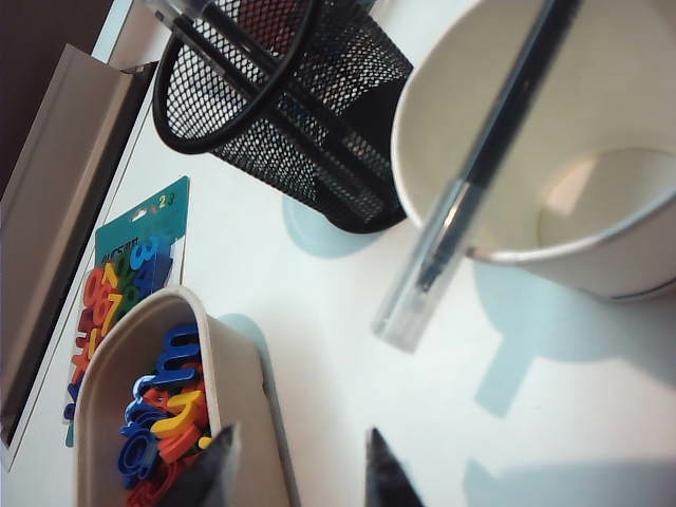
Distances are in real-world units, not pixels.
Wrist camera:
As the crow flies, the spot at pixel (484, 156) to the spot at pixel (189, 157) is 12.3 inches.
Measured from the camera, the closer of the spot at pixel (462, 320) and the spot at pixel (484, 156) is the spot at pixel (484, 156).
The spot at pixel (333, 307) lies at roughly 9.2 inches from the camera.
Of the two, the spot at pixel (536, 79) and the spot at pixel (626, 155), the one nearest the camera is the spot at pixel (536, 79).
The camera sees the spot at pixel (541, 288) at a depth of 6.8 inches.
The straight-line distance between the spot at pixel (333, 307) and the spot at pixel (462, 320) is 2.7 inches.
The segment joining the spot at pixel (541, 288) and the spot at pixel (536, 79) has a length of 3.8 inches.
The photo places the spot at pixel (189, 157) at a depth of 14.4 inches.
